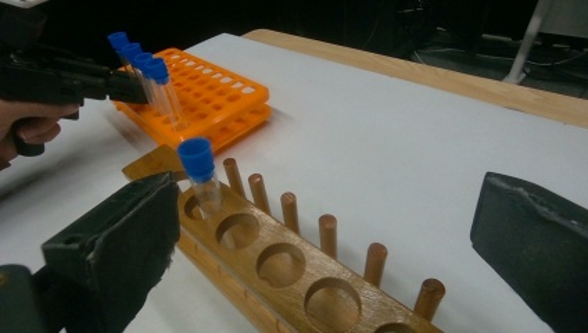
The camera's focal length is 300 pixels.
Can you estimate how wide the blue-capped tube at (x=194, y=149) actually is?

Probably around 0.013 m.

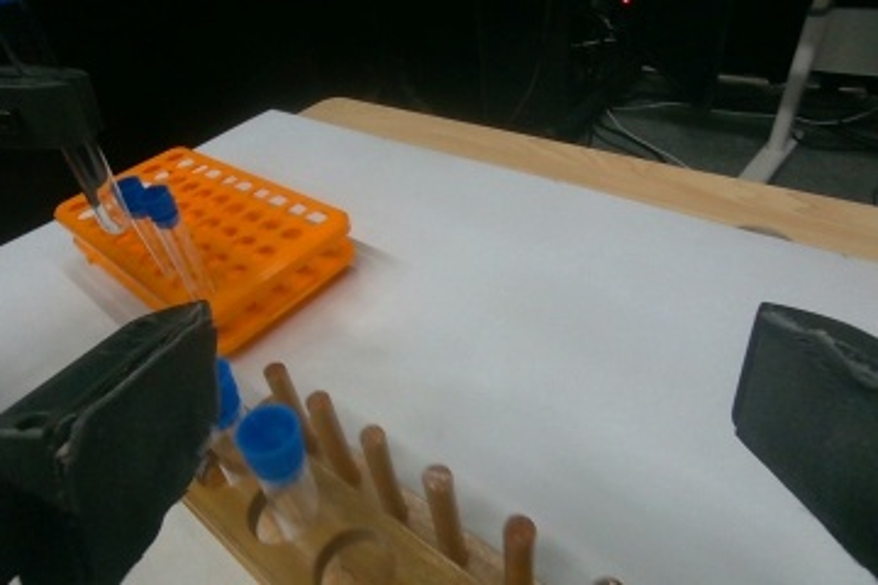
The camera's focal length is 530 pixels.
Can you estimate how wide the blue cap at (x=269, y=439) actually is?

Probably around 0.016 m.

